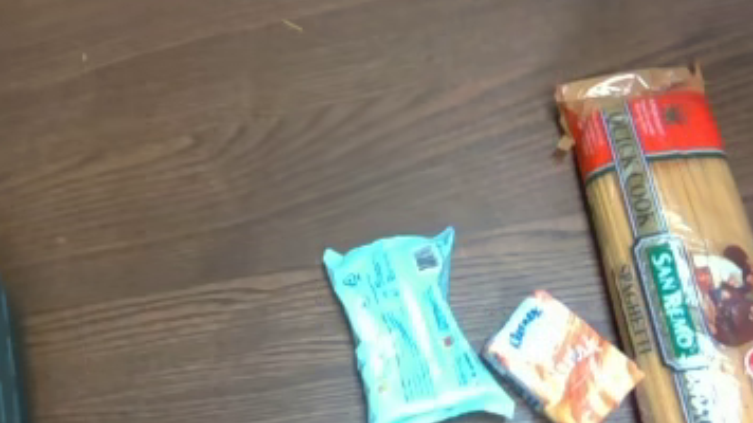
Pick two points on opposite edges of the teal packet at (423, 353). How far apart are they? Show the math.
True size: about 11.8 cm
Edges: (393, 237), (441, 419)
Apparent size = sqrt((441 - 393)^2 + (419 - 237)^2) = 188 px
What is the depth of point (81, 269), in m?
0.488
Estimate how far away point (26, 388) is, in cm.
44.2
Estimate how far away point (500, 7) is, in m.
0.514
